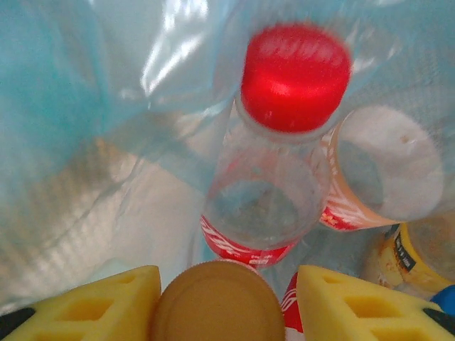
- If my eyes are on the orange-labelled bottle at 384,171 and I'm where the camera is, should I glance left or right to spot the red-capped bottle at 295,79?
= left
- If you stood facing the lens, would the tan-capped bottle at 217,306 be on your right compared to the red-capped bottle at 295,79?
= yes
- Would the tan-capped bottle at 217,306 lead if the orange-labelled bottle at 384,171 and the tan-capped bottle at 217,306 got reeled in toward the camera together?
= yes
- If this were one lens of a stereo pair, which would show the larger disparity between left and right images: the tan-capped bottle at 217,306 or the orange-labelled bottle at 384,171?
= the tan-capped bottle
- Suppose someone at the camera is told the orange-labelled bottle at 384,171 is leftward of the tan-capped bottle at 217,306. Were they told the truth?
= no
